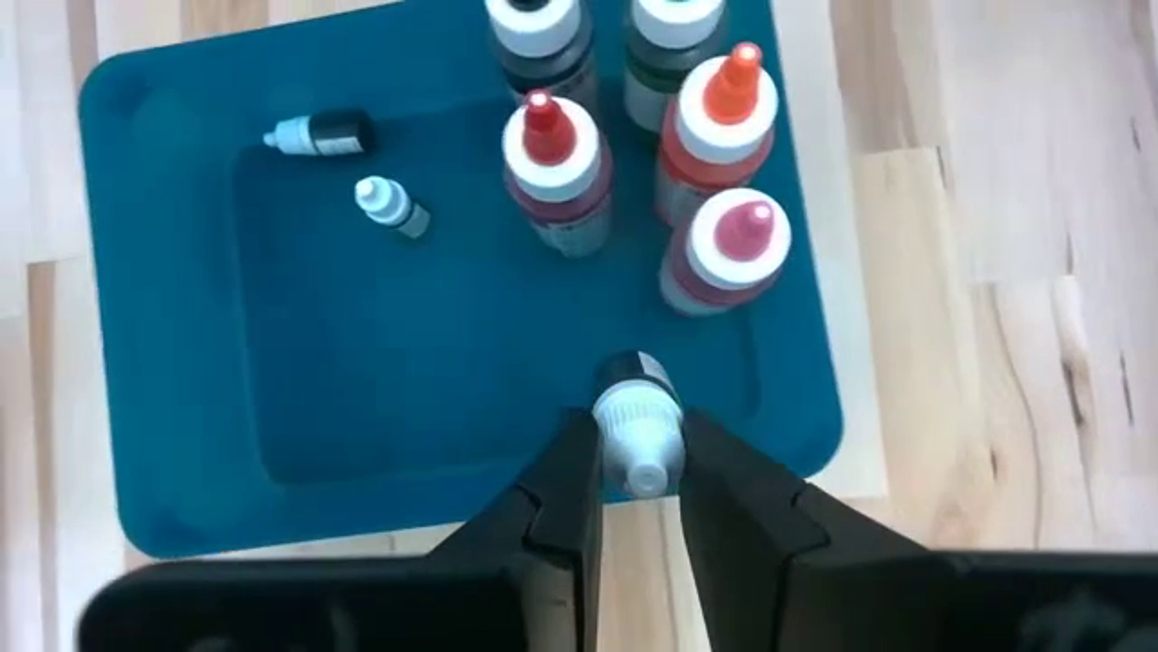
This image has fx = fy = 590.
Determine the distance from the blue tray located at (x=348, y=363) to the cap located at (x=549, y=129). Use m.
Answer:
roughly 0.169 metres
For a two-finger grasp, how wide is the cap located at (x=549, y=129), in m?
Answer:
Something like 0.013 metres.
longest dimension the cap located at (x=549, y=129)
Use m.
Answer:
Probably 0.020 metres.
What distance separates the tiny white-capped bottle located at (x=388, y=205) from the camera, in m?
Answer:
0.230 metres from the camera.
